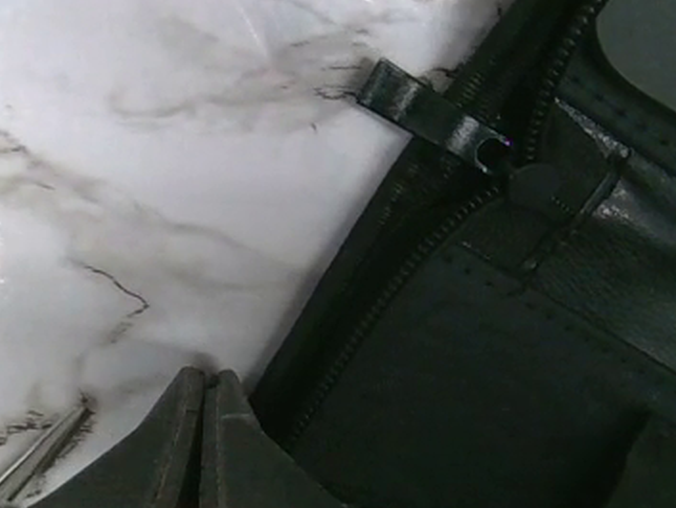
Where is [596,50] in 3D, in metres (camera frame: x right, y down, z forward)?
(0.045, -0.036, 0.141)

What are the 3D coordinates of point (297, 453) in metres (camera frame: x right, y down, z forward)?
(-0.009, 0.041, 0.154)

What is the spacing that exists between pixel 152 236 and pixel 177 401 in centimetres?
3.4

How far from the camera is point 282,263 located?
5.74 inches

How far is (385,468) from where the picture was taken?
160 millimetres

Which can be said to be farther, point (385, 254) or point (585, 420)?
point (585, 420)

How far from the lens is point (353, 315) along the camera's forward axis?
14.8cm

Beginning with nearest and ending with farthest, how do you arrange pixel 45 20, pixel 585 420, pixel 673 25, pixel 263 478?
pixel 263 478 < pixel 45 20 < pixel 673 25 < pixel 585 420

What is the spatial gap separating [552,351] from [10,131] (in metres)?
0.114

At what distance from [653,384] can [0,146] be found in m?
0.142

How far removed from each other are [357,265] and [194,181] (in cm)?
3.5

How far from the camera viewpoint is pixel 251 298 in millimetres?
147

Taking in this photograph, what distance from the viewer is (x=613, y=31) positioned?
140 mm

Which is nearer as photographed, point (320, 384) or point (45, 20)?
point (45, 20)

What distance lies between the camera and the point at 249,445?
10.0 centimetres

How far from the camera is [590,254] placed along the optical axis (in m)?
0.155

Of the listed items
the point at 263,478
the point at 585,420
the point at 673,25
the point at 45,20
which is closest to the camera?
the point at 263,478

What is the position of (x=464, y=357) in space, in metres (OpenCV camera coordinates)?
(0.025, 0.021, 0.156)

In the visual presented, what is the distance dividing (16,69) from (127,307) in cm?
4.7

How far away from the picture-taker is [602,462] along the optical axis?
0.568ft

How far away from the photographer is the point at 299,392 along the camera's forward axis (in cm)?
15.2

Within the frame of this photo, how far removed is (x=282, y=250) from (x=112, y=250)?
3.2cm
